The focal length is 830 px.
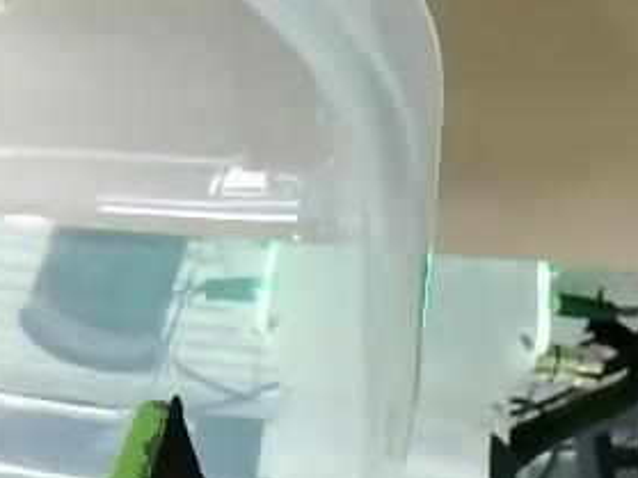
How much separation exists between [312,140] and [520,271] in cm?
20.1

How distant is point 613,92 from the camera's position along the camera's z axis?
194 mm

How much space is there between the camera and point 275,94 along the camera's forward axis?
21.1 centimetres

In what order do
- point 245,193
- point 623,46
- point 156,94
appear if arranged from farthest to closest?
point 245,193 > point 156,94 > point 623,46

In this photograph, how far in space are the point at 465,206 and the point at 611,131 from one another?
0.05 metres

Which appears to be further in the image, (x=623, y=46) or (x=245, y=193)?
(x=245, y=193)

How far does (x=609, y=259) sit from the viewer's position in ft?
0.82

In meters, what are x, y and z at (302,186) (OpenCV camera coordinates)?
(-0.005, -0.015, 0.238)

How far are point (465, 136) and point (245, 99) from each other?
58 millimetres

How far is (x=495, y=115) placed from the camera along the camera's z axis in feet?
0.68

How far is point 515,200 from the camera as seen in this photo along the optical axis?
233 millimetres

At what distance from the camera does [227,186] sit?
24.2 centimetres

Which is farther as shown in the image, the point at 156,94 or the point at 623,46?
the point at 156,94

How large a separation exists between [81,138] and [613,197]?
0.15m

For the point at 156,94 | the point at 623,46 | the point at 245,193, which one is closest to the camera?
the point at 623,46

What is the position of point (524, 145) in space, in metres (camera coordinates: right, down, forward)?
(0.054, -0.025, 0.214)

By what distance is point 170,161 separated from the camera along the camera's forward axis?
0.24 meters

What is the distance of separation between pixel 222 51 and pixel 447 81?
56 millimetres

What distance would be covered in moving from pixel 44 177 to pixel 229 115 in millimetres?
70

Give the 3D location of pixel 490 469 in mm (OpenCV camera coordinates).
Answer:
(71, 97, 334)

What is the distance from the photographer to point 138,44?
0.20 m

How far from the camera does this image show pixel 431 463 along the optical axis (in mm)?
324
